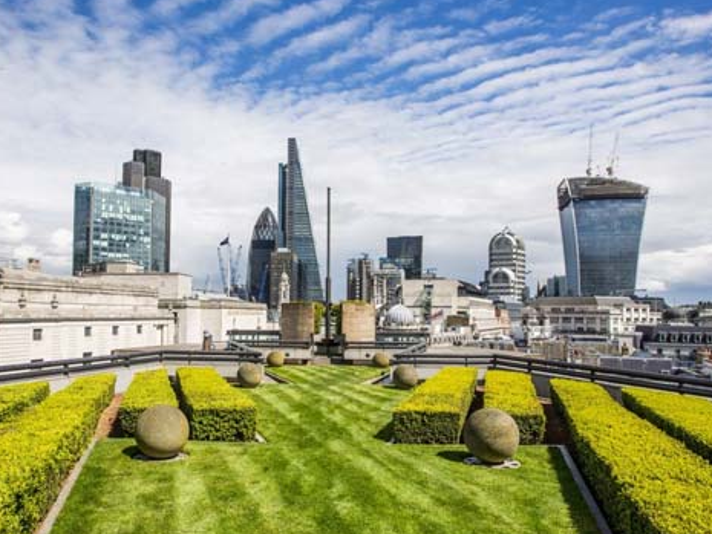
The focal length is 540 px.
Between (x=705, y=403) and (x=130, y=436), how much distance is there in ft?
59.5

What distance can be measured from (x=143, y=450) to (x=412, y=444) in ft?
26.0

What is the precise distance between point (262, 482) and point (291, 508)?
175 cm

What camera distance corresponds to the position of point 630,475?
34.8 feet

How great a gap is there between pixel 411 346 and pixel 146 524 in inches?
1066

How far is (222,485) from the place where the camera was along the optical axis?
41.5ft

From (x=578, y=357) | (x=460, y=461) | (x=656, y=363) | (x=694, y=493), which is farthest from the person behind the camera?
(x=578, y=357)

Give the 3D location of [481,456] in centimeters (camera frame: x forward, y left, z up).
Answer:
(1468, -335, -512)

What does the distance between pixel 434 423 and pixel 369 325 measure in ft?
77.6

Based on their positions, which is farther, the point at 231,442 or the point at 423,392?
the point at 423,392

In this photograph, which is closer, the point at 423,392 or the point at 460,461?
the point at 460,461

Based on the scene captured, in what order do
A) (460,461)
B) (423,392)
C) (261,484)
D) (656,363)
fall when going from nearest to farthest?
(261,484) → (460,461) → (423,392) → (656,363)

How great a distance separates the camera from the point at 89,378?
20.4 meters

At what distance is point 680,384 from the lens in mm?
20468

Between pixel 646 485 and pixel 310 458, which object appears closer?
pixel 646 485

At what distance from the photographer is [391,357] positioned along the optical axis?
35253 millimetres

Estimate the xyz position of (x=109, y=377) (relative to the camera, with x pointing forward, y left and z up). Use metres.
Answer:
(20.86, 9.83, -4.41)

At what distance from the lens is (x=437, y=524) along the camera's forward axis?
10.9 meters

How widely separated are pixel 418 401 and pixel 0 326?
38.4 metres

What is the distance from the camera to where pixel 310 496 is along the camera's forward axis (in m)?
12.1

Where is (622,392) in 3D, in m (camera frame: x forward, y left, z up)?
(20.08, -9.57, -4.56)

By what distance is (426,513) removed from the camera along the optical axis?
1147 centimetres

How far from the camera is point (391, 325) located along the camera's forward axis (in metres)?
75.7
